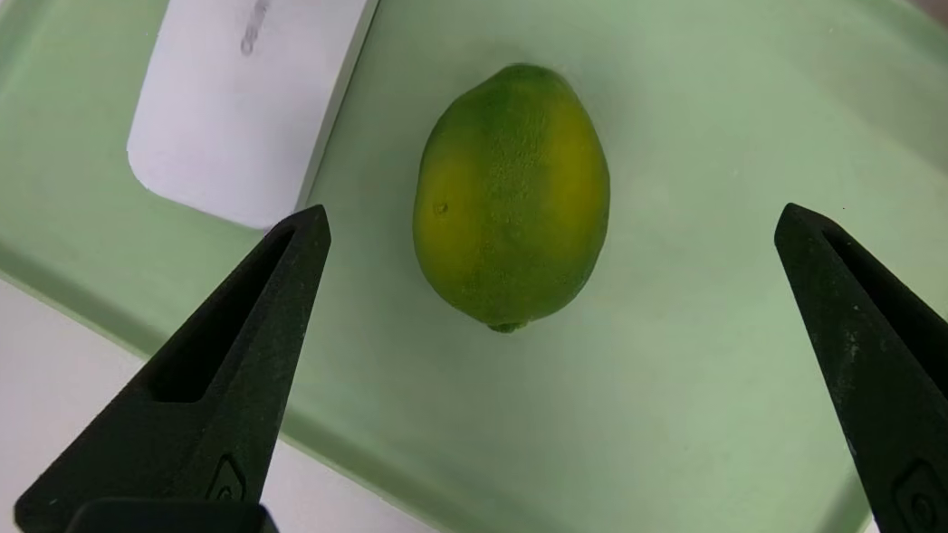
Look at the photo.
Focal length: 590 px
Prompt: Do you know how wide the green fruit is? A rough figure will do.
Response: About 6 cm

Prompt: Compute the real length of the green fruit. A rough figure will do.
Response: About 8 cm

Prompt: Compute the depth of the green fruit in camera coordinates. A rough figure will do.
Response: About 17 cm

